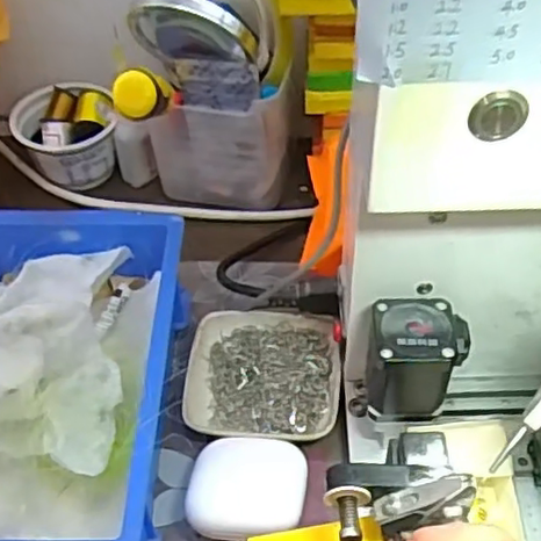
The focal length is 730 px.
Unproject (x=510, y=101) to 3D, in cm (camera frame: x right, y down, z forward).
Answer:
(8.6, -5.9, 27.6)

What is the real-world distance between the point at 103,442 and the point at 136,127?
0.270 metres

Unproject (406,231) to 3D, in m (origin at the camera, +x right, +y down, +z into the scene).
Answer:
(0.068, -0.018, 0.370)

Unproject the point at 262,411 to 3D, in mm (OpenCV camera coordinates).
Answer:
(-5, 90, 454)

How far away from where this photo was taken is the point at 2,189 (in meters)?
0.633

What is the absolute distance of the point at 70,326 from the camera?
1.480ft

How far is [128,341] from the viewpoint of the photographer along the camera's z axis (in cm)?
50.1

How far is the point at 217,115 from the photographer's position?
546 mm

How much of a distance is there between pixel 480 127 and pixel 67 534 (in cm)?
30.7

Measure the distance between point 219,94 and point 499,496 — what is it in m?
0.323

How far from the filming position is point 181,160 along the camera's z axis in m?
0.579

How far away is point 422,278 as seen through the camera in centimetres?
39.4

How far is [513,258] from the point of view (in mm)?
383

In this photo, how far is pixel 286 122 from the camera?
0.571 metres

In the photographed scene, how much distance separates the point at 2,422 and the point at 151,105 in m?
0.198

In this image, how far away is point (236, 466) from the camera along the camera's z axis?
1.373 feet
